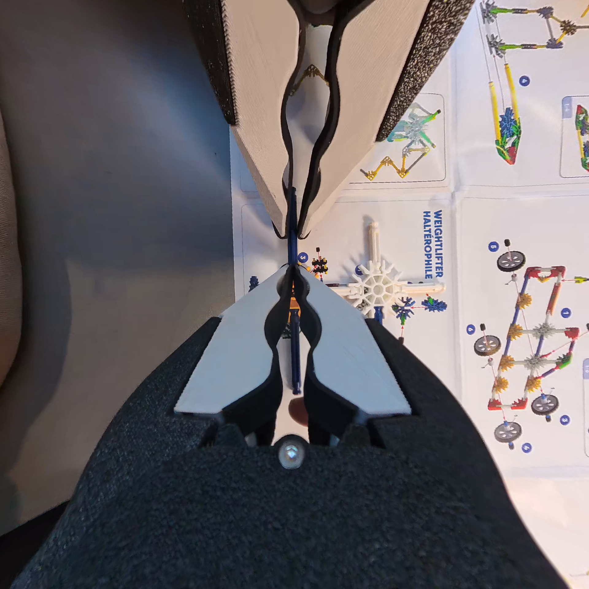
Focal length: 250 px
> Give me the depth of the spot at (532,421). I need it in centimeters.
16.3 cm, roughly.
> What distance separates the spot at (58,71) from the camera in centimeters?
I'd say 15.6 cm.
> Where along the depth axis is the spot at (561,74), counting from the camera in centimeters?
16.0 cm, roughly.
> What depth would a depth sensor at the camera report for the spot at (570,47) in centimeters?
Somewhere near 16.0 cm.
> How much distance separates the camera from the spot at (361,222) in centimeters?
I'd estimate 16.1 cm.
